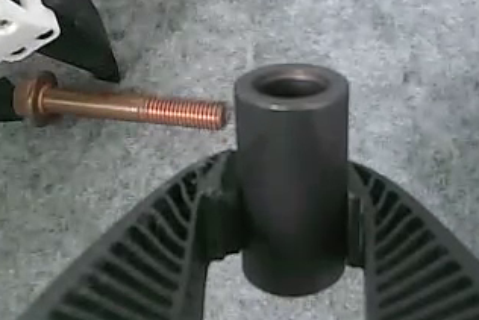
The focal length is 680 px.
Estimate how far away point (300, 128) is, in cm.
11.5
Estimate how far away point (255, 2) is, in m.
0.270
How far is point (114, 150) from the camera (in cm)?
24.9
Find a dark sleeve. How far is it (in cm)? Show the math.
Position in the image: (291, 153)
Edges: (291, 64), (291, 294)
Size in the image = 294 − 64 = 230 px
Actual size ≈ 4.3 cm
Depth = focal length × actual size / size in the image = 680 × 4.3 / 230 = 12.7 cm
